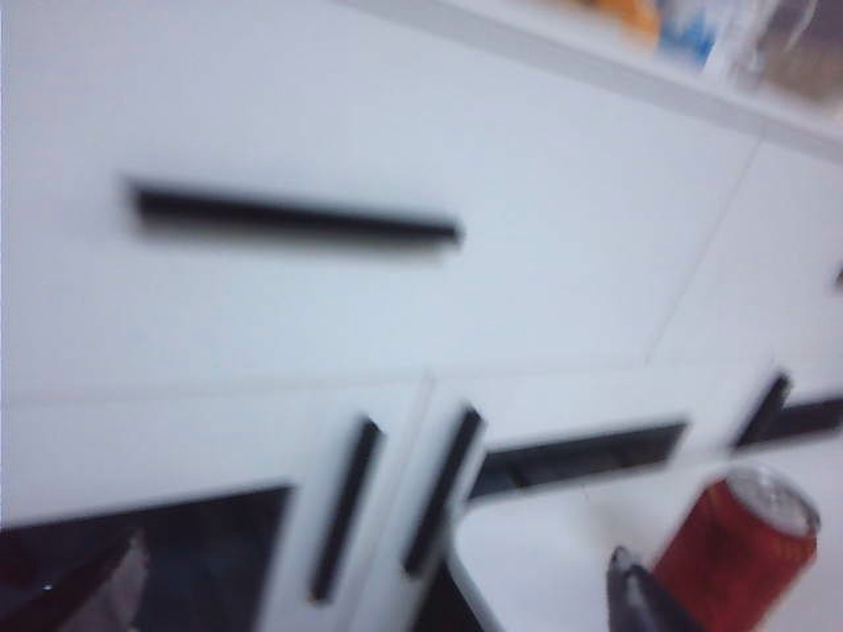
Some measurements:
How far does the TCP still need to travel forward to reach the level of the can at [738, 545]? Roughly is fine. Reply in plain English.
Answer:
159 mm or so.
